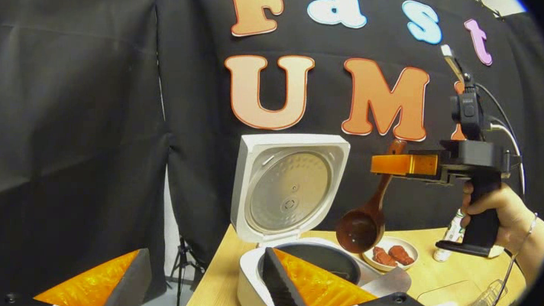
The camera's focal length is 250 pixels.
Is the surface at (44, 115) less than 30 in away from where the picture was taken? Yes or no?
Yes
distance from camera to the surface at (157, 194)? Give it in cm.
Its depth is about 89 cm.
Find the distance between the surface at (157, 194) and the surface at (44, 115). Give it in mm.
About 624 mm.
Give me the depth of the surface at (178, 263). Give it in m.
It's roughly 1.15 m from the lens.
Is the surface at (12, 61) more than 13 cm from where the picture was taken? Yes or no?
Yes
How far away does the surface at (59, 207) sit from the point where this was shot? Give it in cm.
I'd say 39 cm.
